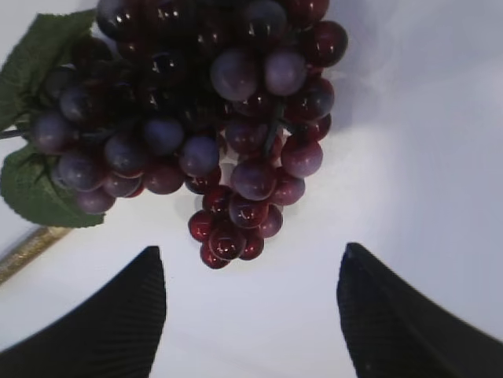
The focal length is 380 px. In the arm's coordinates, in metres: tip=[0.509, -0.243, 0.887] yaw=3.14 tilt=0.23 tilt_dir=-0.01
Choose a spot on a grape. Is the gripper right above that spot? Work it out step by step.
Grape: at (213, 118)
Spot straight below the gripper: (272, 188)
Gap right in the image: about -0.029 m
Gap up in the image: about 0.025 m
Image right, in the arm's axes = (cos(yaw), sin(yaw)) = (cos(3.14), sin(3.14)) = (-1.000, 0.002)
Image up, in the arm's axes = (-sin(yaw), cos(yaw)) = (-0.002, -1.000)
Move = gap right * image right + gap up * image up = -0.029 * (-1.000, 0.002) + 0.025 * (-0.002, -1.000) = (0.029, -0.025) m
New position = tip + move = (0.509, -0.243) + (0.029, -0.025) = (0.538, -0.268) m
Distance to move = sqrt(0.029^2 + (-0.025)^2) = 0.038 m
Lined up (within 0.02 m)? 0.038 >= 0.02, so no
